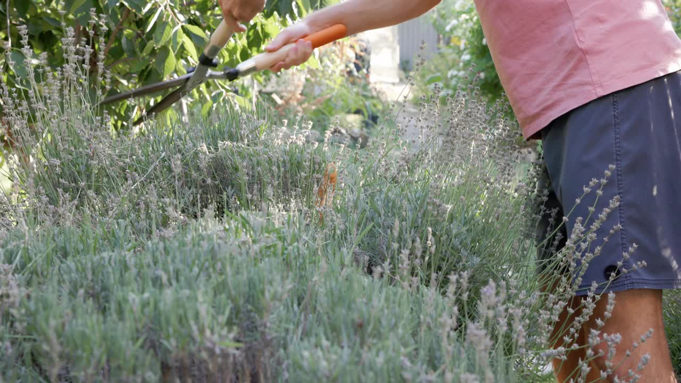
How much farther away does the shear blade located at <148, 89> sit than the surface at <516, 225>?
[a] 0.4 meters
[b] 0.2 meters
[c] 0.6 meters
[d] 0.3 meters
[a]
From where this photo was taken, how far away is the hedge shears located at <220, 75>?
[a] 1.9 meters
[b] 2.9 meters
[a]
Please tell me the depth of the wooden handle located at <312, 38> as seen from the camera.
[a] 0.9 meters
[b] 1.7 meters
[b]
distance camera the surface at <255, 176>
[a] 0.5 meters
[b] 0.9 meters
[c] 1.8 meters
[c]
